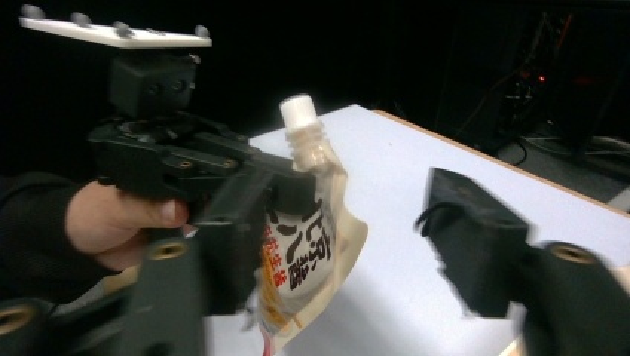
Pixel (354, 284) appears at a camera distance of 13.0 inches.
Seen from the camera, pixel (144, 86) lies at a depth of 6.9 inches.
Judging by eye, pixel (476, 146) is 65.5 inches from the camera.
When pixel (507, 175) and pixel (480, 272) are compared by camera distance, the farther is pixel (507, 175).
Relative to the camera, pixel (403, 36) sits at a depth of 60.5 inches.
